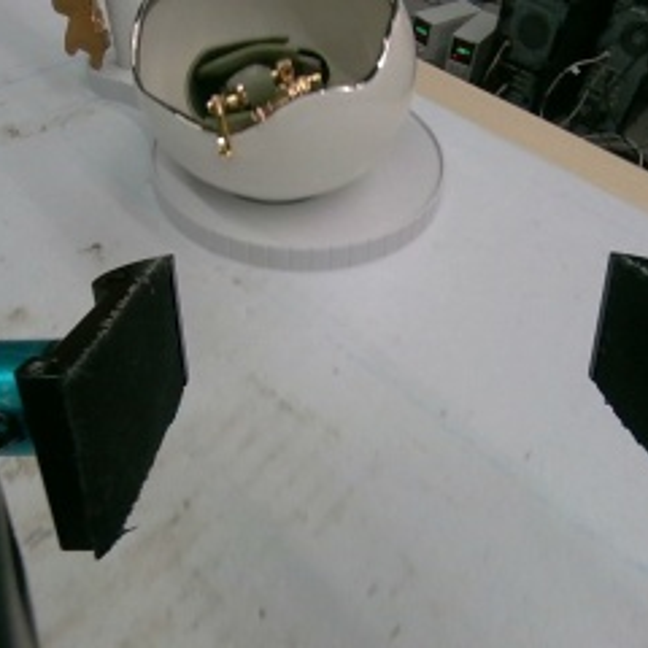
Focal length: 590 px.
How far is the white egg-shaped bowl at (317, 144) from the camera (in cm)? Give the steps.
Physical span ≈ 12.2 cm
Edges: (139, 101), (409, 101)
Span in the image = 409 − 139 = 270 px
Distance = focal length × physical span / span in the image = 590 × 12.2 / 270 = 26.7 cm
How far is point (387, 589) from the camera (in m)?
0.201
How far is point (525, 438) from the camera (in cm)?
24.3
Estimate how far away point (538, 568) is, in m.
0.210
